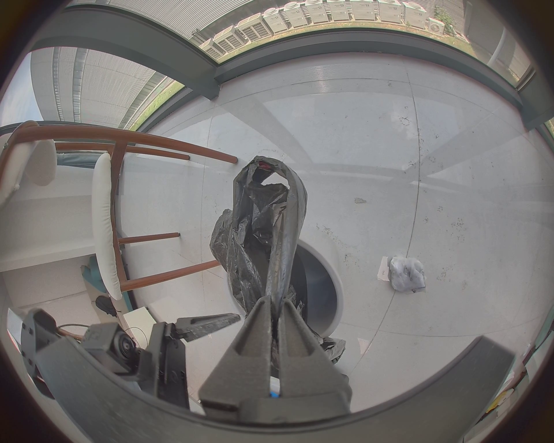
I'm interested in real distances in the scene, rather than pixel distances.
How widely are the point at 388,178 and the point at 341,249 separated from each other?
238 millimetres

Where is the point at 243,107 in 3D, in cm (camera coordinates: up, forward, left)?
(46.1, 50.9, 13.1)

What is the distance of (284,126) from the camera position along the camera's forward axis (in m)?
0.450

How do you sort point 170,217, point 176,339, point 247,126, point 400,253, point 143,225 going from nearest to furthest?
point 176,339 < point 400,253 < point 247,126 < point 170,217 < point 143,225

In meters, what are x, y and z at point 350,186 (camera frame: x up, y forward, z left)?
(0.099, 0.388, -0.207)

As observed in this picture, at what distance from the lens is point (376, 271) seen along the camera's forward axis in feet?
1.222

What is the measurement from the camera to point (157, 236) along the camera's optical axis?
2.147ft

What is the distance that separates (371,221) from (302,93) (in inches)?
18.43

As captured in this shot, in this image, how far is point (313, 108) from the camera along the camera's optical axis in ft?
1.319

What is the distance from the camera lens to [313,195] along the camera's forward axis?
1.426ft

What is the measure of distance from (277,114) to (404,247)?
0.579 meters

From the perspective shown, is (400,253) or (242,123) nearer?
(400,253)

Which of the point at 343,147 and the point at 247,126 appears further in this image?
the point at 247,126

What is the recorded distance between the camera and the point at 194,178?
659mm

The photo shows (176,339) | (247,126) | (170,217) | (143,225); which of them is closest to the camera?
(176,339)

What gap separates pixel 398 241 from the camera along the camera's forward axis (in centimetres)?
34.2

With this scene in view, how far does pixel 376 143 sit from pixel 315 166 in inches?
7.51

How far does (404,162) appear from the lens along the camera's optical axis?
1.035 ft

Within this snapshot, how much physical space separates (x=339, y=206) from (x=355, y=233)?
87 millimetres

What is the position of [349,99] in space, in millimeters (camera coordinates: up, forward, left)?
(378, 352, -226)

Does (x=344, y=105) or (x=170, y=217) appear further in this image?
(x=170, y=217)

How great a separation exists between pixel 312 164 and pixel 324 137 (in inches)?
3.64

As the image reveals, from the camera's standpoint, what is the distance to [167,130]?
0.775m
